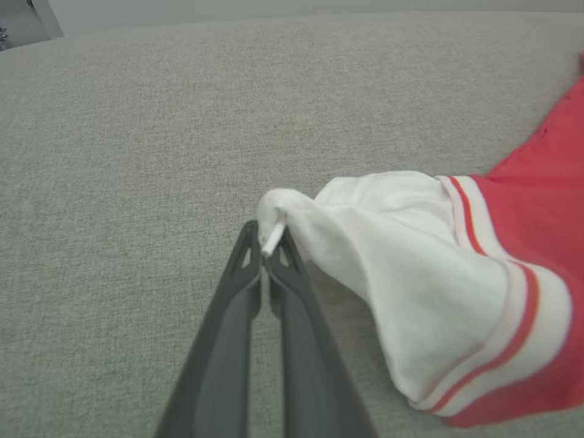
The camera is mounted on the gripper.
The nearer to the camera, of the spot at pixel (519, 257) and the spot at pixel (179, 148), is the spot at pixel (519, 257).
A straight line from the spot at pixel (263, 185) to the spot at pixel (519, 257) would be 13.1 centimeters long.
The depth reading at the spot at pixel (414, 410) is 12.9 centimeters.
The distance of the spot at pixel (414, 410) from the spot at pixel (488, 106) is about 21.5 centimeters.
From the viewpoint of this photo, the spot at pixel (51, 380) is 11.6 centimeters away.
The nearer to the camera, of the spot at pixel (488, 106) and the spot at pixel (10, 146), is the spot at pixel (10, 146).
